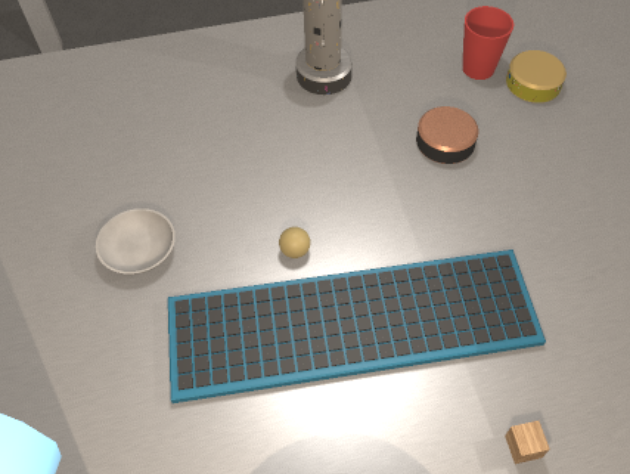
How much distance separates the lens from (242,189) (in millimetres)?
936

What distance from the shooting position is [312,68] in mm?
1013

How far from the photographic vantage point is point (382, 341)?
2.587 feet

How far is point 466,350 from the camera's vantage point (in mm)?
783

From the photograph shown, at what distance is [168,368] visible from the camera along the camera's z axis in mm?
796

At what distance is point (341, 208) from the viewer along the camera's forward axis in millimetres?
915

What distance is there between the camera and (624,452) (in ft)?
2.39

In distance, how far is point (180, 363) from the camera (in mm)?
780
